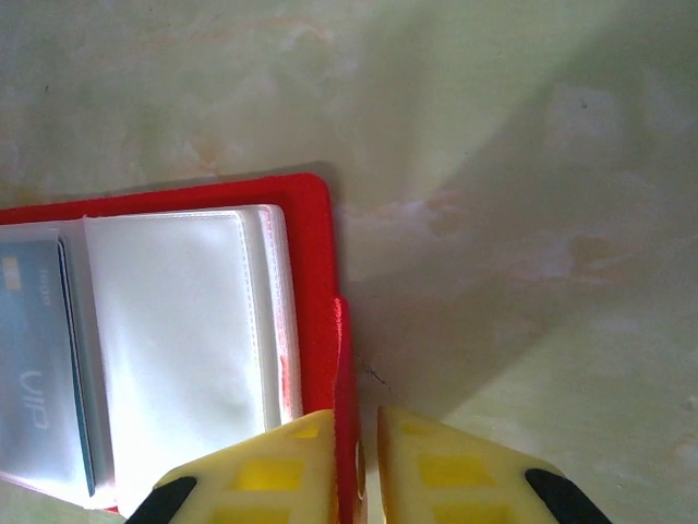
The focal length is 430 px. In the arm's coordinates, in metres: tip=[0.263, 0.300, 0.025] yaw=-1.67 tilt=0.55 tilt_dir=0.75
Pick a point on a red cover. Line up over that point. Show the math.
Red cover: pixel (328, 381)
Where the gripper would land: (368, 420)
Gap right in the image ~ -0.012 m
Gap up in the image ~ 0.007 m
Image right, in the arm's axes = (cos(yaw), sin(yaw)) = (cos(-1.67), sin(-1.67)) = (-0.099, -0.995)
Image up, in the arm's axes = (-sin(yaw), cos(yaw)) = (0.995, -0.099)
Move = gap right * image right + gap up * image up = -0.012 * (-0.099, -0.995) + 0.007 * (0.995, -0.099) = (0.008, 0.011) m
New position = tip + move = (0.263, 0.300) + (0.008, 0.011) = (0.271, 0.311) m
Distance to move = sqrt(0.008**2 + 0.011**2) = 0.014 m
Already lined up (within 0.02 m)? 0.014 < 0.02, so yes
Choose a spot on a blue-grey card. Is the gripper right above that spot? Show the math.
Blue-grey card: pixel (45, 442)
Where the gripper would land: (368, 420)
Gap right in the image ~ -0.119 m
Gap up in the image ~ -0.027 m
Image right, in the arm's axes = (cos(yaw), sin(yaw)) = (cos(-1.67), sin(-1.67)) = (-0.099, -0.995)
Image up, in the arm's axes = (-sin(yaw), cos(yaw)) = (0.995, -0.099)
Move = gap right * image right + gap up * image up = -0.119 * (-0.099, -0.995) + (-0.027) * (0.995, -0.099) = (-0.015, 0.121) m
New position = tip + move = (0.263, 0.300) + (-0.015, 0.121) = (0.248, 0.421) m
Distance to move = sqrt((-0.015)**2 + 0.121**2) = 0.122 m
Lined up (within 0.02 m)? 0.122 >= 0.02, so no
